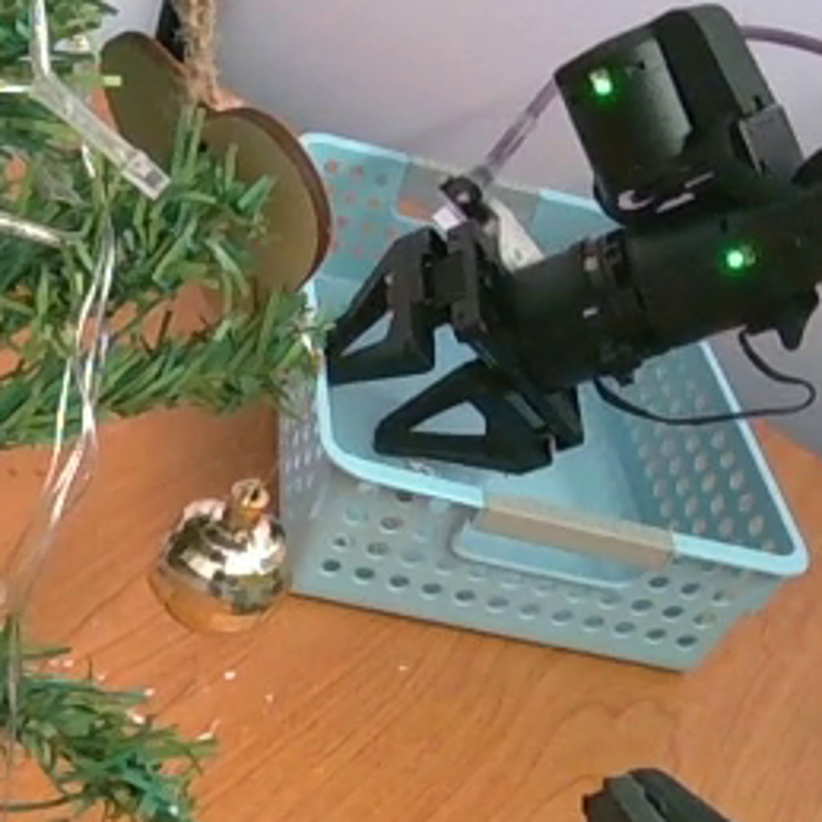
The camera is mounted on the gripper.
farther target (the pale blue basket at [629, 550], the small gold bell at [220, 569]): the pale blue basket
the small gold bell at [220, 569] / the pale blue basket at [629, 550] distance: 22.1 cm
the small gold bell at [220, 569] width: 3.2 cm
